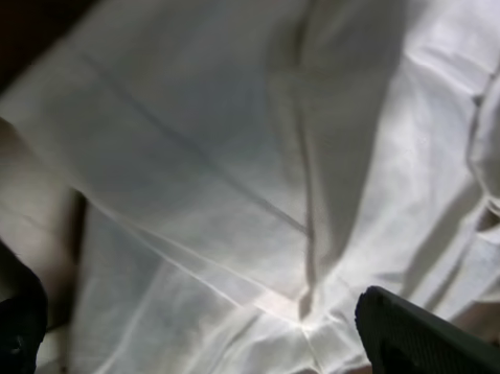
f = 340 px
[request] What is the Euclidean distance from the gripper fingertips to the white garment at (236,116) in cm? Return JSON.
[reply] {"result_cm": 5.4}
